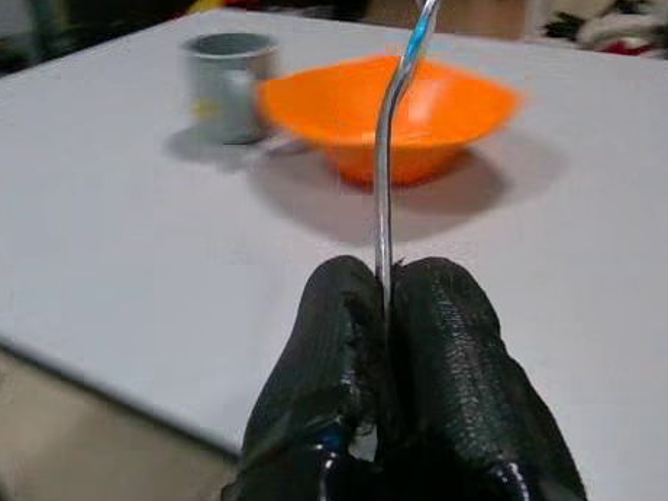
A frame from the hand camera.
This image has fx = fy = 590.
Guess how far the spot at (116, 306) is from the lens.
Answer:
31.5 centimetres
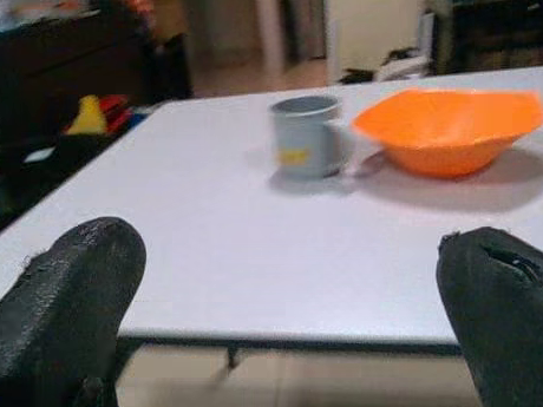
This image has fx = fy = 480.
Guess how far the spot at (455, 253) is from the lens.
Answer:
9.5 centimetres
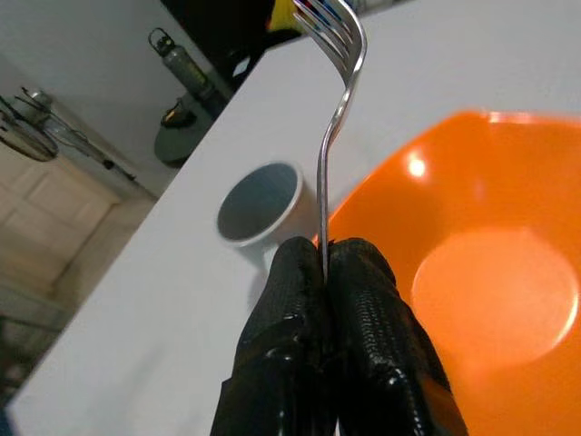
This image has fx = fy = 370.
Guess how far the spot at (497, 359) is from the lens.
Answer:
20.1 centimetres
